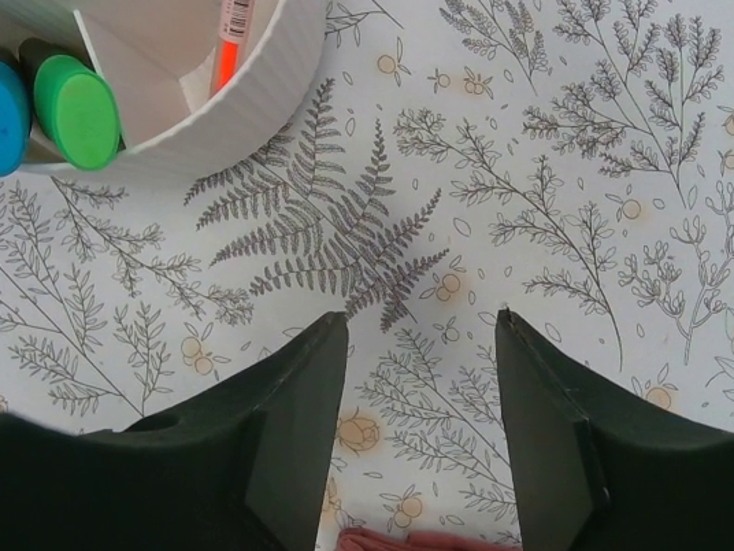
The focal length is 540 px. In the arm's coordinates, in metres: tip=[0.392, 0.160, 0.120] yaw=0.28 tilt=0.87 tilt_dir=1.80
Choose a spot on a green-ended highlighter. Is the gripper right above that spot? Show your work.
Green-ended highlighter: at (73, 100)
Going straight down, the gripper lands at: (410, 295)
Error right in the image ≈ -0.087 m
Error up in the image ≈ 0.058 m
Image right, in the arm's axes = (cos(yaw), sin(yaw)) = (cos(0.28), sin(0.28)) = (0.961, 0.276)
Image up, in the arm's axes = (-sin(yaw), cos(yaw)) = (-0.276, 0.961)
Move = error right · image right + error up · image up = -0.087 · (0.961, 0.276) + 0.058 · (-0.276, 0.961) = (-0.100, 0.032) m
New position = tip + move = (0.392, 0.160) + (-0.100, 0.032) = (0.292, 0.192) m
Distance to move = √((-0.100)² + 0.032²) = 0.105 m
Lined up (within 0.02 m)? 0.105 ≥ 0.02, so no
